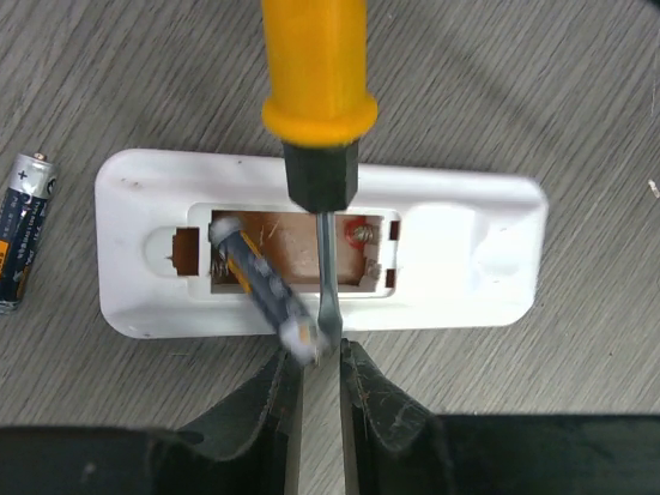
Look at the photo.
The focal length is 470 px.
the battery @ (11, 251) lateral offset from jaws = left by 7.7 cm
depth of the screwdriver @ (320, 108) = 7.1 cm
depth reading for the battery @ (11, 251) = 11.8 cm
